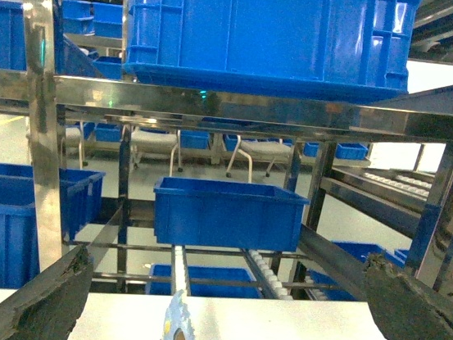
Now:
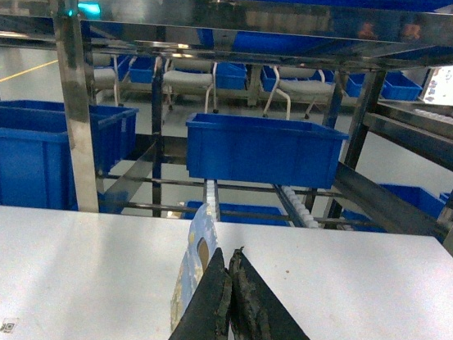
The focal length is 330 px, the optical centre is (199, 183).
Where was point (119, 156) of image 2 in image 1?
[84, 221]
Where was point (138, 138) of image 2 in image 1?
[104, 202]
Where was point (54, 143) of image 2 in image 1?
[19, 217]
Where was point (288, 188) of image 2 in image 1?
[255, 252]
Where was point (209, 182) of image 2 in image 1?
[177, 248]
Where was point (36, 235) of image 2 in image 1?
out of view
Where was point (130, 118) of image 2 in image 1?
[97, 182]
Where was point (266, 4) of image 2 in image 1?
[232, 95]
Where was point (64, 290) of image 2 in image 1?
out of view
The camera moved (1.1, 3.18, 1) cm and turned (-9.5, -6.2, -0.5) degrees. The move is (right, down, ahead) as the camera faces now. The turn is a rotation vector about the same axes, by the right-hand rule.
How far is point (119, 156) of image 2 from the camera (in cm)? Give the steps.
Same point in image 1: (84, 221)
Lens distortion: small
Corrected for the turn = (84, 221) rotated by (9.5, 6.2, 0.5) degrees = (123, 165)
Parallax in y = 165 − 156 = 9 px, too small to triangulate
Estimated depth ≈ 108.9 cm
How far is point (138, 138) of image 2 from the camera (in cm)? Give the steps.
Same point in image 1: (104, 202)
Lens distortion: small
Corrected for the turn = (104, 202) rotated by (9.5, 6.2, 0.5) degrees = (141, 147)
Parallax in y = 147 − 138 = 9 px, too small to triangulate
Estimated depth ≈ 128.0 cm
